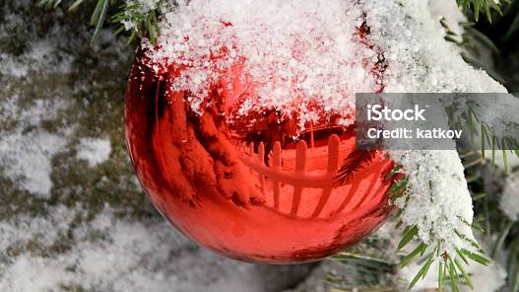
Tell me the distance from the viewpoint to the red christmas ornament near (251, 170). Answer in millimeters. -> 250 mm
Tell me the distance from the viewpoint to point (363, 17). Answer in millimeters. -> 248 mm
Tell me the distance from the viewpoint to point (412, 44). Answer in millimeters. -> 246 mm
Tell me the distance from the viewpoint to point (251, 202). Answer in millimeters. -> 256 mm
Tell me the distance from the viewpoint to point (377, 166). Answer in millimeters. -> 254 mm
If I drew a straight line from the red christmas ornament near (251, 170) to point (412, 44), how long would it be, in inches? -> 2.0 in
